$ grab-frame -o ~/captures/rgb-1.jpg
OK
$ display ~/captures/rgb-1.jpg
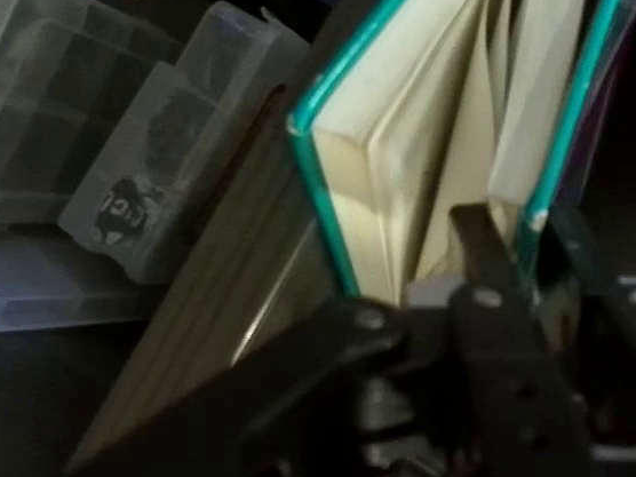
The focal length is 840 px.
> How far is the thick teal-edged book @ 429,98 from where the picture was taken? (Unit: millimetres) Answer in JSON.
{"result_mm": 170}
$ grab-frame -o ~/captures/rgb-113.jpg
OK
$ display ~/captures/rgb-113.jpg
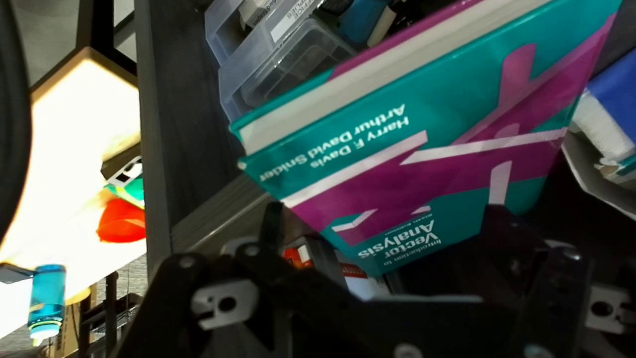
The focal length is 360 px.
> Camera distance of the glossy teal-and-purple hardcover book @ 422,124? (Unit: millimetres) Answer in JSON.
{"result_mm": 159}
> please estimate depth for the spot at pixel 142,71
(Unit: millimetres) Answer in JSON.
{"result_mm": 342}
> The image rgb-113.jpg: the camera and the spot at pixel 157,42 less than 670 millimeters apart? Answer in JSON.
{"result": true}
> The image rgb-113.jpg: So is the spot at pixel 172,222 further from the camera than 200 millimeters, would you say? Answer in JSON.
{"result": true}
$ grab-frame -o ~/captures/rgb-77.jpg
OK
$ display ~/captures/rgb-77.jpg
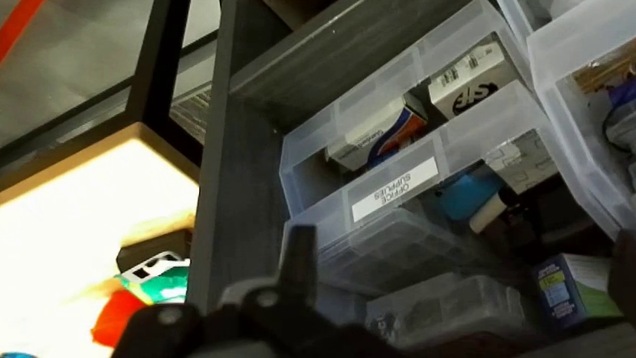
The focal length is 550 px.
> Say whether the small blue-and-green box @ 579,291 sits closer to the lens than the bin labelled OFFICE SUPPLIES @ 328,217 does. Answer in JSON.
{"result": true}
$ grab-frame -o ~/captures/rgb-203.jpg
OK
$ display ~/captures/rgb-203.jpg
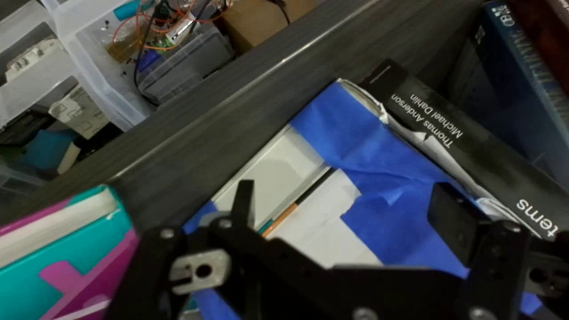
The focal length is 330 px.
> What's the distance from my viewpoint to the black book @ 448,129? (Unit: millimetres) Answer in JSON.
{"result_mm": 234}
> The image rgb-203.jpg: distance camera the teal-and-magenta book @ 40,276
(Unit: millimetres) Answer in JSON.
{"result_mm": 163}
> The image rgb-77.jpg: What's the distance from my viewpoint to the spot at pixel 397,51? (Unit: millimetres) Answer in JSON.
{"result_mm": 549}
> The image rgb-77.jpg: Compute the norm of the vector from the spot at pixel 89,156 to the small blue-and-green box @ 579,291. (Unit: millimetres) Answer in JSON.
{"result_mm": 725}
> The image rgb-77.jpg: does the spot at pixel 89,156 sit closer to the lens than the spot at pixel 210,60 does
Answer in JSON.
{"result": true}
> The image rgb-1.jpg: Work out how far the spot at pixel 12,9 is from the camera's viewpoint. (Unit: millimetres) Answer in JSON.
{"result_mm": 339}
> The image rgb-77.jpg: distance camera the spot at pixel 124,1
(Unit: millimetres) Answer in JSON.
{"result_mm": 1746}
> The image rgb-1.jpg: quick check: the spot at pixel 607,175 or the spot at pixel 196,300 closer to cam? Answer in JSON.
{"result": "spot at pixel 196,300"}
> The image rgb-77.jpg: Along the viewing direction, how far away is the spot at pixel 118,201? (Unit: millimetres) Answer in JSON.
{"result_mm": 922}
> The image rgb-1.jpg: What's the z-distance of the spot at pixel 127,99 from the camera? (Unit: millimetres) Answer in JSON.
{"result_mm": 427}
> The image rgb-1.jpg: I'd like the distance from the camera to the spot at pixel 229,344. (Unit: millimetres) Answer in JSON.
{"result_mm": 203}
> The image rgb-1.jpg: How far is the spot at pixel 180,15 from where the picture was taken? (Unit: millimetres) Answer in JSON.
{"result_mm": 457}
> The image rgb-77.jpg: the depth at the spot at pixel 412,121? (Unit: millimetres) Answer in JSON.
{"result_mm": 554}
